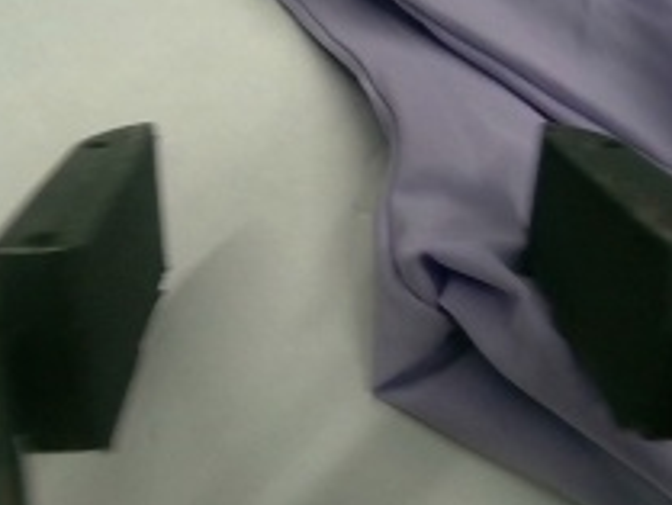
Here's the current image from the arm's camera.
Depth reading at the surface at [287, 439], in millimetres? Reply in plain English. Its depth is about 103 millimeters.
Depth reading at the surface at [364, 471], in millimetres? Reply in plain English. Its depth is about 103 millimeters.
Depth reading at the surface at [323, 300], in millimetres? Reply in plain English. Its depth is about 114 millimeters.
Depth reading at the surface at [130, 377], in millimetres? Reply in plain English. Its depth is about 89 millimeters.
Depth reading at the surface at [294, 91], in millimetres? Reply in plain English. Its depth is about 133 millimeters.
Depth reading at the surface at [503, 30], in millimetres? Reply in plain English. Its depth is about 140 millimeters.
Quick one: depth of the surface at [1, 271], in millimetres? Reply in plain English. About 69 millimeters.
